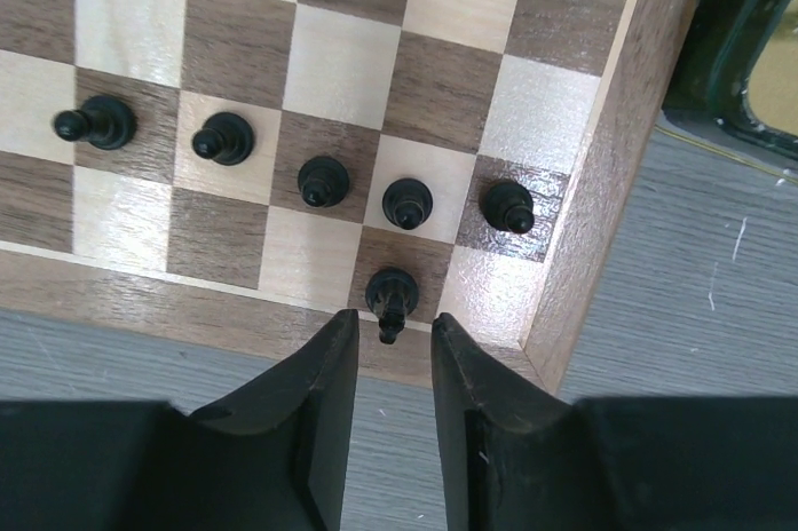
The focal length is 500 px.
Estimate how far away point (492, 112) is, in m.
0.150
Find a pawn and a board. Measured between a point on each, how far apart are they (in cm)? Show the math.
Pawn: at (102, 124), depth ≈ 14.0 cm
Board: at (433, 81), depth ≈ 14.7 cm
Difference in the image plane ≈ 9.6 cm
Depth difference = 14.7 − 14.0 = 0.7 cm
Straight-line distance = √(difference in the image plane² + depth difference²) = √(9.6² + 0.7²) = 9.6 cm
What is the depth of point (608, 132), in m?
0.153
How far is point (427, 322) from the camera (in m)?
0.172
